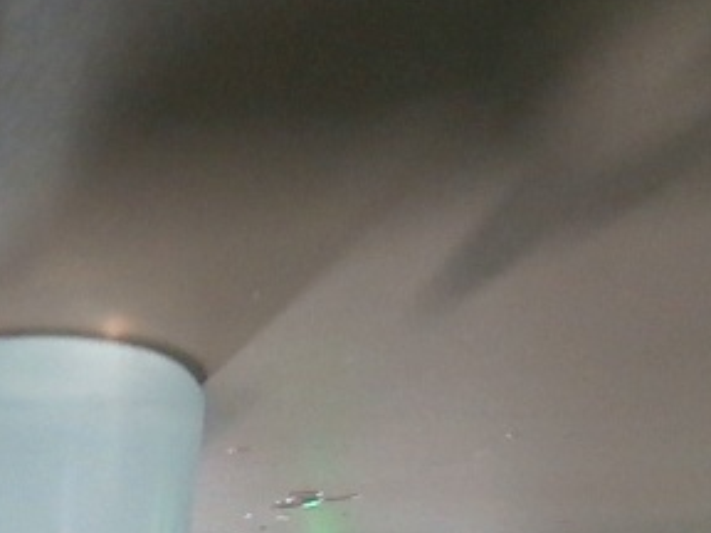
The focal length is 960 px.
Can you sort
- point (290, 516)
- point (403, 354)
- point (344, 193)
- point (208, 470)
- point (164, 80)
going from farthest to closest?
point (290, 516) → point (208, 470) → point (403, 354) → point (344, 193) → point (164, 80)

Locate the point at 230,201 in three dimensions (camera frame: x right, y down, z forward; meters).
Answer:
(-0.019, -0.010, 0.143)

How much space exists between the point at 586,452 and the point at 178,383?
18.5cm

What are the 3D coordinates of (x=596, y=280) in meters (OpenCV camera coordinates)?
(0.044, 0.003, 0.187)

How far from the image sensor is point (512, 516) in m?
0.475

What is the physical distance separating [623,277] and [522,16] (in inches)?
3.45

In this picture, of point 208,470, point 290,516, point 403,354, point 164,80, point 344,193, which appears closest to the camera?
point 164,80

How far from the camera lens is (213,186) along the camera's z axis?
138mm

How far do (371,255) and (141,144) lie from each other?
0.053 m

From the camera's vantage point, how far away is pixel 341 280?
0.574 ft

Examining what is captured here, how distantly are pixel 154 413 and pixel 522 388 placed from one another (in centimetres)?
10.4

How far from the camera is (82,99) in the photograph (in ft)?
0.375

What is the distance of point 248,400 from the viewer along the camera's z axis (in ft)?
0.802

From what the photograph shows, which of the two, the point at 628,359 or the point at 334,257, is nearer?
the point at 334,257

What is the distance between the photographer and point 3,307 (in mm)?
172

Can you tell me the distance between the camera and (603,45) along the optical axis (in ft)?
0.385

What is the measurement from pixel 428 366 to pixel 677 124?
0.105 metres

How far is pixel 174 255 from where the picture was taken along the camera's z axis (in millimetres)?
159

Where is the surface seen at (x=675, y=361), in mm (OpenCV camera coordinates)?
(76, 23, 244)

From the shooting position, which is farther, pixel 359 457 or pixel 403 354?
pixel 359 457

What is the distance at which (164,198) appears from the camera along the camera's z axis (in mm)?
140

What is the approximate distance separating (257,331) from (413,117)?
8.2 cm

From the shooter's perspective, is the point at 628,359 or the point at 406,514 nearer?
the point at 628,359
